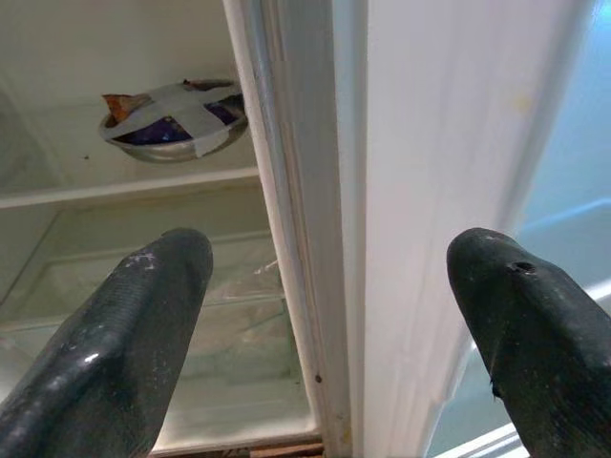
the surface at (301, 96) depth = 19.3 cm
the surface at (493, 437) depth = 40.2 cm
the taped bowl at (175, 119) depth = 38.3 cm
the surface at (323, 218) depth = 24.0 cm
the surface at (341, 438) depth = 47.5 cm
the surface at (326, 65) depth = 17.7 cm
